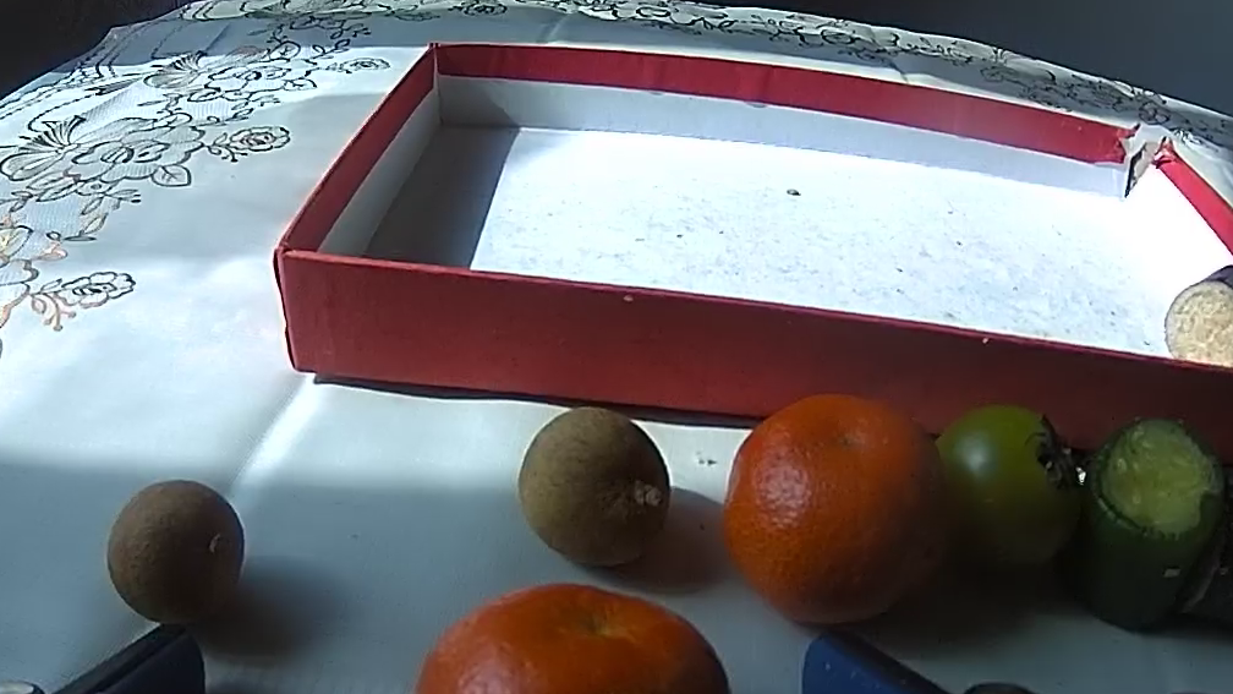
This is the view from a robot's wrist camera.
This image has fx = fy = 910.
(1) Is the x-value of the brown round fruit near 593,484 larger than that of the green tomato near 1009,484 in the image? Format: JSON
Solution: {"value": "no"}
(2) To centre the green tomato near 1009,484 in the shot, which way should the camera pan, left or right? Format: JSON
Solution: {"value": "right"}
